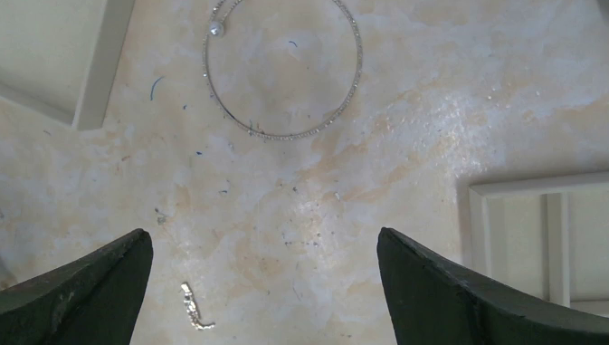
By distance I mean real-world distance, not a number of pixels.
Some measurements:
Can you estimate how far the spot at pixel 337,239 is from the spot at pixel 10,96? 27.0 centimeters
Can you estimate how far the spot at pixel 355,298 is from the spot at pixel 566,243? 13.8 centimeters
Can you estimate how far the spot at pixel 457,277 is from the spot at pixel 20,129? 34.8 centimeters
depth of the spot at pixel 566,243 24.7 centimeters
What is the distance between the camera and the spot at pixel 355,298? 28.9 centimeters
Along the camera's optical axis, how much farther is the spot at pixel 337,239 than the spot at pixel 457,277? 18.5 centimeters
The spot at pixel 134,187: more than 60 centimeters from the lens or not? Reply YES or NO. NO
